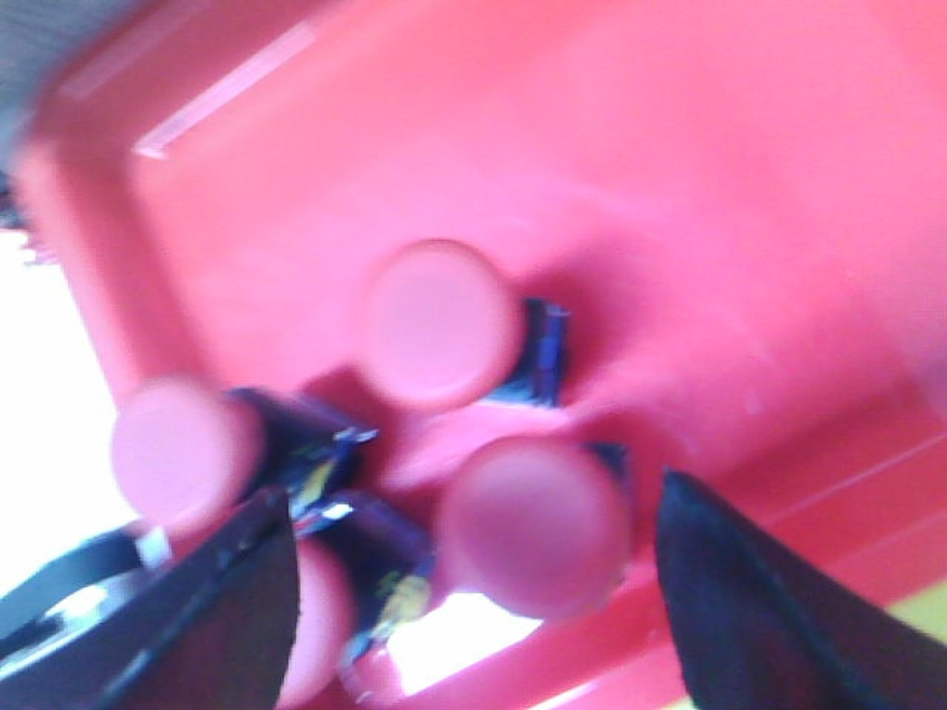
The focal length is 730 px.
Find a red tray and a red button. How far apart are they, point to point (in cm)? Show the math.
Red tray: at (715, 173), depth ≈ 21.8 cm
Red button: at (441, 321), depth ≈ 15.3 cm
Difference in the image plane ≈ 9.1 cm
Depth difference = 21.8 - 15.3 = 6.5 cm
Total distance = sqrt(difference in the image plane^2 + depth difference^2) = sqrt(9.1^2 + 6.5^2) = 11.2 cm
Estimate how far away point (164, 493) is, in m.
0.165
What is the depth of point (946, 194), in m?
0.201
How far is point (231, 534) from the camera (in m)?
0.096
